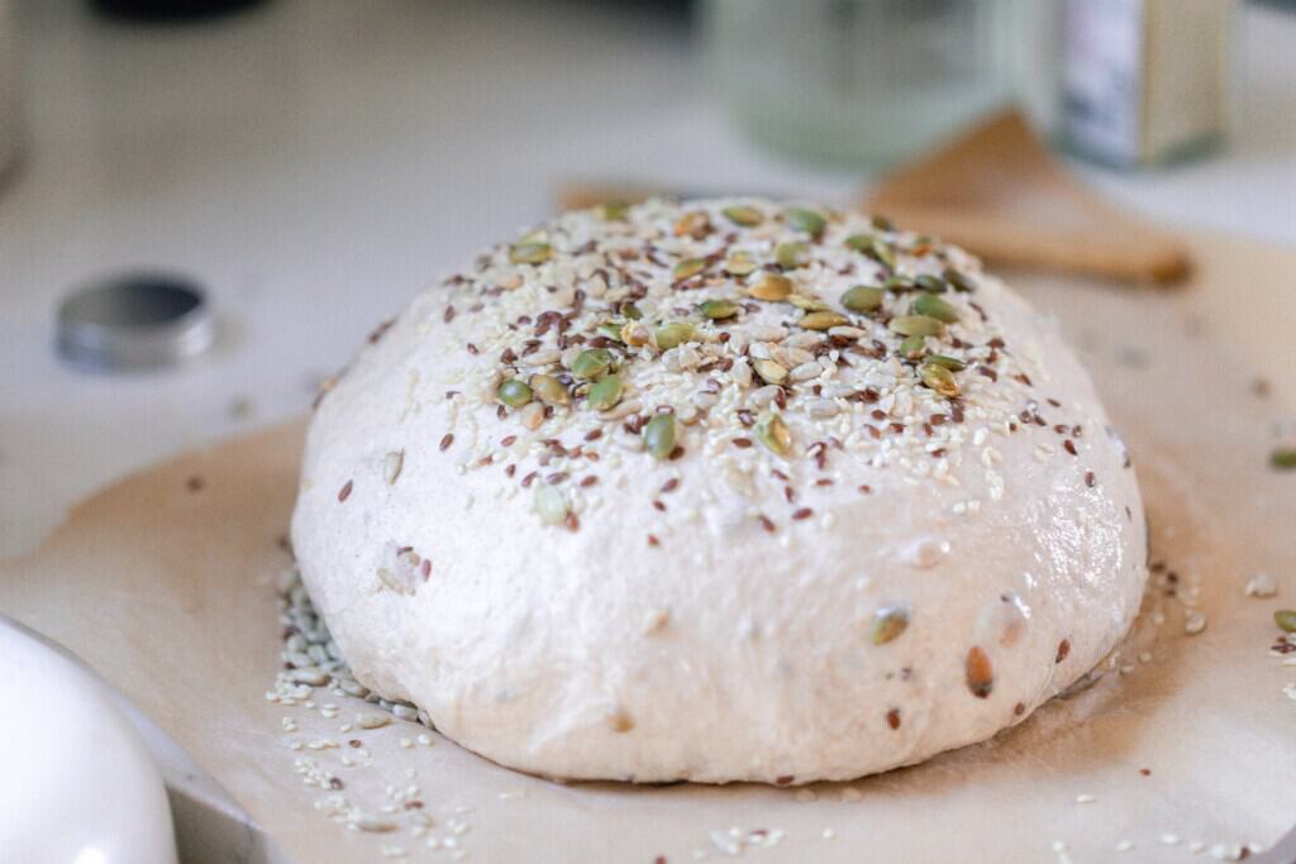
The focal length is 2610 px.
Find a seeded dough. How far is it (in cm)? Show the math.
Pixel: (734, 530)
Edges: (300, 497), (1142, 510)
Size in pixels = √((1142 - 300)² + (510 - 497)²) = 842 px
Real size ≈ 20.7 cm
Distance = focal length · real size / size in pixels = 2610 · 20.7 / 842 = 64.2 cm
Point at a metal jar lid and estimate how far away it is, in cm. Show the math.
Pixel: (136, 323)
Edges: (58, 330), (211, 315)
Size in pixels = √((211 - 58)² + (330 - 315)²) = 154 px
Real size ≈ 4.9 cm
Distance = focal length · real size / size in pixels = 2610 · 4.9 / 154 = 83.0 cm
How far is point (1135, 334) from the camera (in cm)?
81.8
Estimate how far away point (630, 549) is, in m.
0.629
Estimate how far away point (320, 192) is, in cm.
95.8
